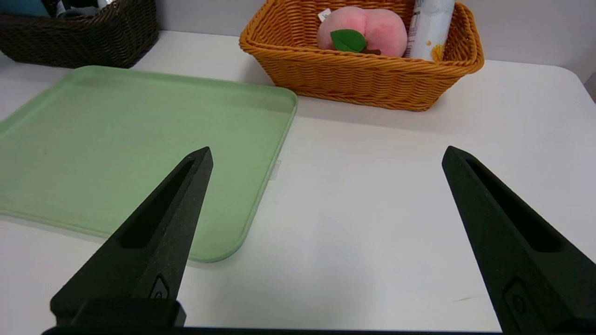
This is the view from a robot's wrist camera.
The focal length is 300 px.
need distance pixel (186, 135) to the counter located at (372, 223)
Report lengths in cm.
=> That's roughly 25.5 centimetres.
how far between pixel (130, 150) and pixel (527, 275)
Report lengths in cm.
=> Somewhere around 40.3 centimetres.
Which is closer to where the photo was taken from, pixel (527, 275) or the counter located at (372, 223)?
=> It's pixel (527, 275).
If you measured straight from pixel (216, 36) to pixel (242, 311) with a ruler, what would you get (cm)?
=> I'd say 51.2 centimetres.
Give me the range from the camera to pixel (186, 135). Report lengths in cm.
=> I'd estimate 38.8 centimetres.
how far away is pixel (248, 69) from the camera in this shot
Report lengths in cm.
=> 49.8 centimetres or so.
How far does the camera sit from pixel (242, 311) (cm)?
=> Estimated at 24.5 centimetres.
